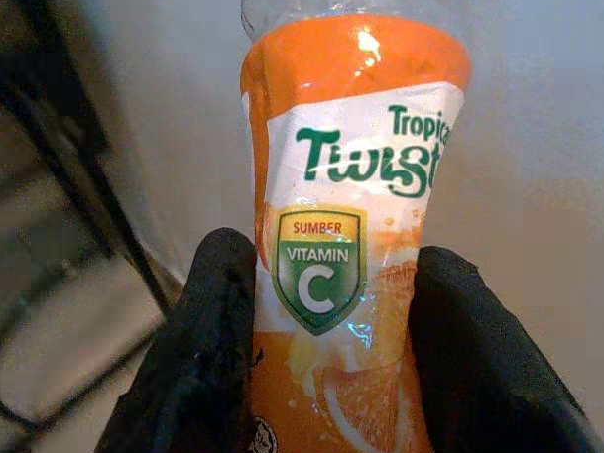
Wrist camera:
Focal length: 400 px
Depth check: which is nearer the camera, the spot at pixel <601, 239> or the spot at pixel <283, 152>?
The spot at pixel <283, 152>.
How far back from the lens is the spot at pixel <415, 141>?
Approximately 7.2 centimeters.
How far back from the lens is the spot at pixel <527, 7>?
Approximately 14.3 centimeters.
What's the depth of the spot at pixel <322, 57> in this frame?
Approximately 6.9 centimeters.
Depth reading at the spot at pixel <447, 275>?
Approximately 7.7 centimeters.
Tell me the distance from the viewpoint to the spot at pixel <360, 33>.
Approximately 6.8 centimeters.
